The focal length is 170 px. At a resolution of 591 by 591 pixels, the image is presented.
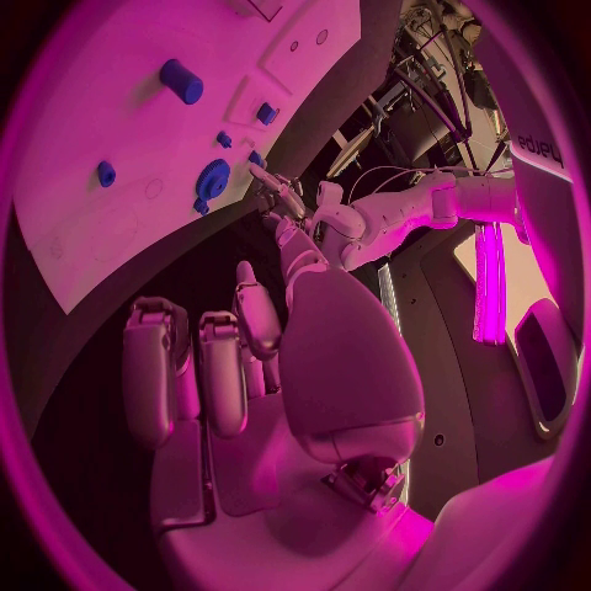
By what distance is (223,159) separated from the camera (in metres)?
0.21

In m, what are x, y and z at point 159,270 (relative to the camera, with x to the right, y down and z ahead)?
(-0.272, -0.041, 0.279)

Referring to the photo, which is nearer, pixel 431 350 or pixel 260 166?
pixel 260 166

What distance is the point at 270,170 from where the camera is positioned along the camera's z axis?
40.5 cm

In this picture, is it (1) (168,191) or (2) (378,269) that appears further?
(2) (378,269)

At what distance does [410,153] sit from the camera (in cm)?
95.3

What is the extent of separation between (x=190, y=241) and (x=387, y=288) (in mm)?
2765

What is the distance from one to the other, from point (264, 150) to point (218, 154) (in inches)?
5.10

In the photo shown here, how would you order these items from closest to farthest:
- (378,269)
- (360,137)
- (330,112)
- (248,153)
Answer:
1. (248,153)
2. (330,112)
3. (360,137)
4. (378,269)

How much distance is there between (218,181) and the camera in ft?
0.72

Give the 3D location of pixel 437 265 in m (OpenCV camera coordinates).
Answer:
(2.078, -0.340, 1.790)

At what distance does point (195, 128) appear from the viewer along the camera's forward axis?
12.9cm

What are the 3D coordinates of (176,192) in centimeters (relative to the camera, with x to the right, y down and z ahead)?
(-15.8, -11.4, 18.0)

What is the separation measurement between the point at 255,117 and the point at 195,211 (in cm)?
16.3

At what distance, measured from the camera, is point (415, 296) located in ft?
6.14

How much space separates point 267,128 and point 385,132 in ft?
7.78

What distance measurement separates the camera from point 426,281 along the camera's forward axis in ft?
6.01

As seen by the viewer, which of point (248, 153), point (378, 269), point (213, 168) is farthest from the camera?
point (378, 269)

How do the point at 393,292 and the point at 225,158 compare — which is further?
the point at 393,292

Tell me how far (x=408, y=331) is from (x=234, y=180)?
7.023 ft

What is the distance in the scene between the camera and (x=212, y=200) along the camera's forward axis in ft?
0.91

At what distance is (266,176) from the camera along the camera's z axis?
27.8 cm

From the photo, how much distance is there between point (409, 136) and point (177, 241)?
159.3 cm
